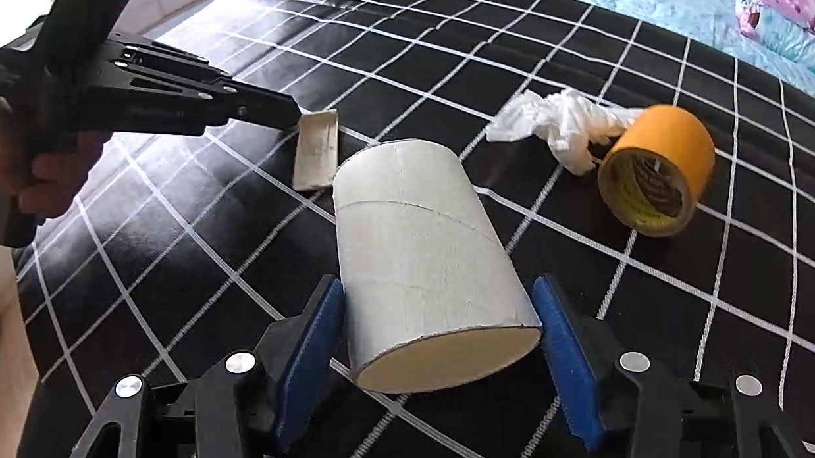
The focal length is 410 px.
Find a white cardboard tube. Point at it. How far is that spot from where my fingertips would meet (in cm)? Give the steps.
Where the fingertips would meet: at (448, 300), depth ≈ 12.9 cm
White cardboard tube: at (440, 311), depth ≈ 10.2 cm
Forward = object depth − fingertip depth = 10.2 − 12.9 = -2.7 cm
Right of the fingertips ≈ -0.2 cm
Down from the fingertips ≈ -0.5 cm
Total distance = √(forward² + right² + down²) = √((-2.7)² + (-0.2)² + (-0.5)²) = 2.8 cm
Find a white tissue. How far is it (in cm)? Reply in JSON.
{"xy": [565, 118], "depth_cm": 18.9}
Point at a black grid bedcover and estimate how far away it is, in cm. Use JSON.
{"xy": [155, 237], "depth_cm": 18.0}
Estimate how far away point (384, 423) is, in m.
0.125
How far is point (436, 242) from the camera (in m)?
0.119
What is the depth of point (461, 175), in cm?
15.2
